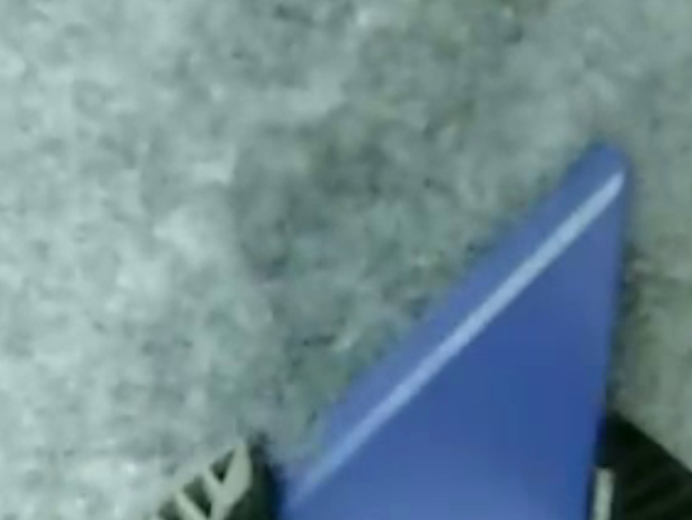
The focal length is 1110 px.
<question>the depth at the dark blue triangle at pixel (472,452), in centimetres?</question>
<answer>11.0 cm</answer>
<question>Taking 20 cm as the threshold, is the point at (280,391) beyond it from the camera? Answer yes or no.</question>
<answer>no</answer>
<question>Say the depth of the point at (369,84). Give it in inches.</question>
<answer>4.1 in</answer>
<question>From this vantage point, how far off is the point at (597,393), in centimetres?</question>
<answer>10.7 cm</answer>
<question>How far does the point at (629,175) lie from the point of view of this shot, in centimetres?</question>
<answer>10.2 cm</answer>
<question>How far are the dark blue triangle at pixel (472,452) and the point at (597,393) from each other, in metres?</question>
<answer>0.014 m</answer>
